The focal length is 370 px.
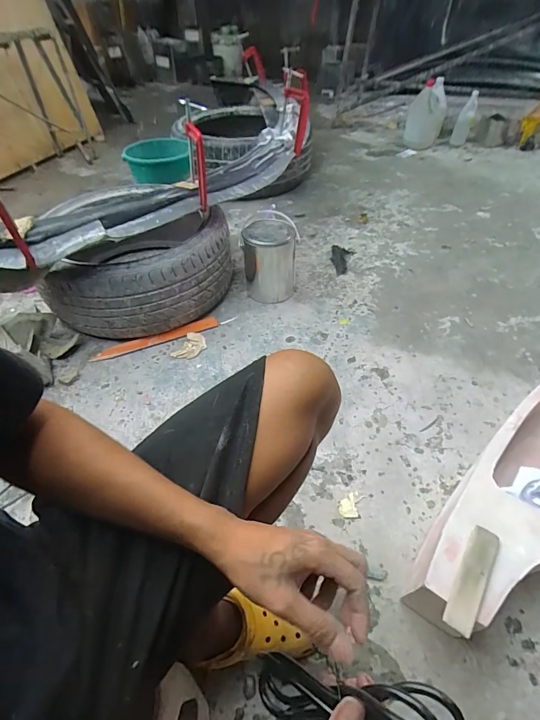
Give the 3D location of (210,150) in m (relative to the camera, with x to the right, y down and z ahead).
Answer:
(-0.261, -0.920, 1.612)

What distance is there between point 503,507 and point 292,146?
4.272ft

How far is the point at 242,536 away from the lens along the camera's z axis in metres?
0.321

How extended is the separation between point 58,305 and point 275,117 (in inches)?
57.62

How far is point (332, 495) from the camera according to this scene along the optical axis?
0.761m

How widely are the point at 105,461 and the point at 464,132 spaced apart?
284.4cm

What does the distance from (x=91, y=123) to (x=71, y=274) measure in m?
1.623

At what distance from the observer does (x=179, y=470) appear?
1.280 ft

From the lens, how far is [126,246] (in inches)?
52.97

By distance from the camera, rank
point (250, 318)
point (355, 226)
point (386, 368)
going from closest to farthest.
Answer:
point (386, 368) < point (250, 318) < point (355, 226)

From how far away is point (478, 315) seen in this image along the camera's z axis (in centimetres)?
113.9

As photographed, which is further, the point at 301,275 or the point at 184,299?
the point at 301,275

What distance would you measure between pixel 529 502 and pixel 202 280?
35.12 inches

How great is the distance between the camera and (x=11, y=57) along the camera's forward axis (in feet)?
5.142

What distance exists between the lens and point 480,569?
21.02 inches

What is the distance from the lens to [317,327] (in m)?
1.104

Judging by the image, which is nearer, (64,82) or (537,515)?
(537,515)

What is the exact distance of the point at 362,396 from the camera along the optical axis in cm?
92.9

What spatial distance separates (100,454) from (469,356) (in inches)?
39.14

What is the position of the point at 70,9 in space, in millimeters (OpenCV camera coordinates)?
(-878, -1538, 1613)

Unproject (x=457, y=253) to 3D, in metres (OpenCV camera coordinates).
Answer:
(0.720, -0.409, 1.411)

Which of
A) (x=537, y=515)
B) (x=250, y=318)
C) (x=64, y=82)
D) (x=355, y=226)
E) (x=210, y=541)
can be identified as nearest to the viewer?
(x=210, y=541)
